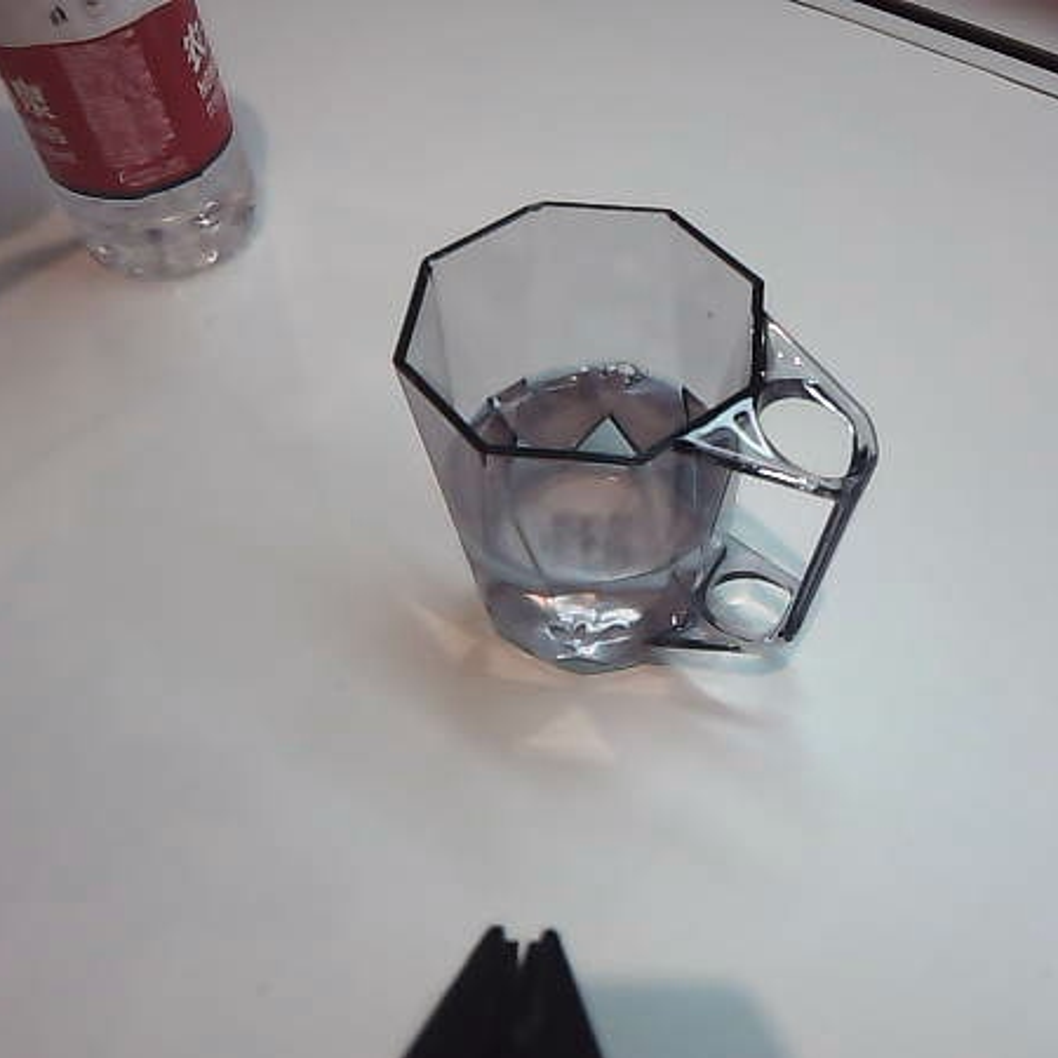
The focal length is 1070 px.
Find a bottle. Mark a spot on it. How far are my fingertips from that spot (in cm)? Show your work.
Where the fingertips would meet: pixel (527, 977), depth: about 9.6 cm
Bottle: pixel (123, 121), depth: about 32.7 cm
Ahead = object depth - fingertip depth = 32.7 - 9.6 = 23.1 cm
Right of the fingertips: about -14.4 cm
Down from the fingertips: about -17.1 cm
Distance = sqrt(ahead^2 + right^2 + down^2) = sqrt(23.1^2 + (-14.4)^2 + (-17.1)^2) = 32.1 cm
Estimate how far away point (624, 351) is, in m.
0.28
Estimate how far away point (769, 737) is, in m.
0.28
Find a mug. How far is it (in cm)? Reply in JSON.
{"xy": [593, 424], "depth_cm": 27.3}
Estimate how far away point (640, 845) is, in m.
0.27
